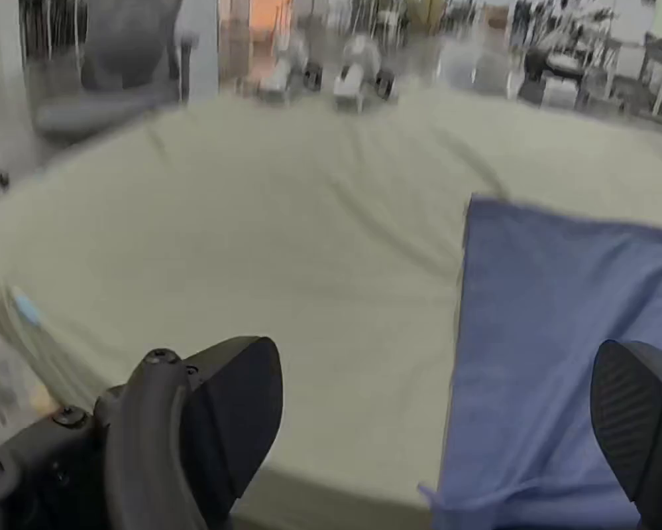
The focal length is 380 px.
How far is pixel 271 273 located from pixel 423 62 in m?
4.628

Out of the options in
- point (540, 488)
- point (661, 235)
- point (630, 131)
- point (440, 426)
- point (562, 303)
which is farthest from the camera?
point (630, 131)

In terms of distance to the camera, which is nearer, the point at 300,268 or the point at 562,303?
the point at 562,303

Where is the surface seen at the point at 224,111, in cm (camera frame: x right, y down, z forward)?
(-28.8, -36.9, 89.9)

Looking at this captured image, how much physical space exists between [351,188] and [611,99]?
421.9cm

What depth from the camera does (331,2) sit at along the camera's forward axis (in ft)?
19.165

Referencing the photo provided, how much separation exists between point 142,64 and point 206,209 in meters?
1.236

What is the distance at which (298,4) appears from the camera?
6006mm

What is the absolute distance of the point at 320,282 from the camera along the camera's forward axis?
0.421 m

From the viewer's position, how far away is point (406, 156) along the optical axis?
67.3cm

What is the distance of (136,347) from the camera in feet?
1.153

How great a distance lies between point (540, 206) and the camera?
52.1 cm

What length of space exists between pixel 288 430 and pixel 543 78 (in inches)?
168.68

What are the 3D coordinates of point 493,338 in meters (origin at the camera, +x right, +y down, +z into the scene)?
(0.152, 0.077, 0.341)

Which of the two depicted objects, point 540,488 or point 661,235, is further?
point 661,235

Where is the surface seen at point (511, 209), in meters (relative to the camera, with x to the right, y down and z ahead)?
(0.267, -0.077, 0.511)

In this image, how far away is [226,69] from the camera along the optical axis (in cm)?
348.7

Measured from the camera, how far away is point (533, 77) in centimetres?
332.9

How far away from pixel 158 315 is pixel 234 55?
474.4 centimetres

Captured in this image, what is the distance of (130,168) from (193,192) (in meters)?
0.187

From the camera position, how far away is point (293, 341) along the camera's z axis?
36.2cm

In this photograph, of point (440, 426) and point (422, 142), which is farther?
point (422, 142)

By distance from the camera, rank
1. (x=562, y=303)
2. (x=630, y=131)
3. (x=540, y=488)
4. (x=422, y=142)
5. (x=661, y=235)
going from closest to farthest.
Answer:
(x=540, y=488) → (x=562, y=303) → (x=661, y=235) → (x=422, y=142) → (x=630, y=131)
